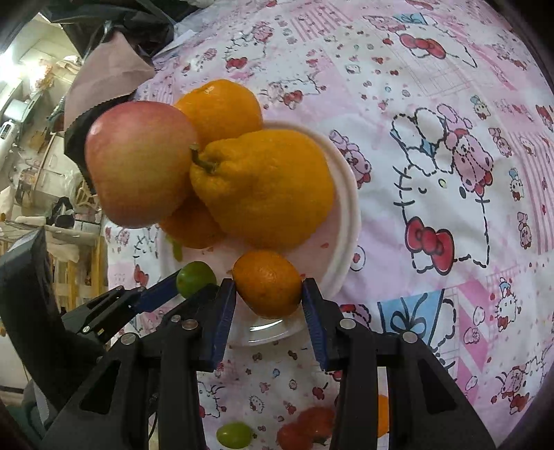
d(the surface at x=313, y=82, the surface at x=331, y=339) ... 23.1 cm
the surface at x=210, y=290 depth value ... 15.5 cm
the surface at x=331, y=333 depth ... 7.5 cm
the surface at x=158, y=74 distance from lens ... 36.1 cm
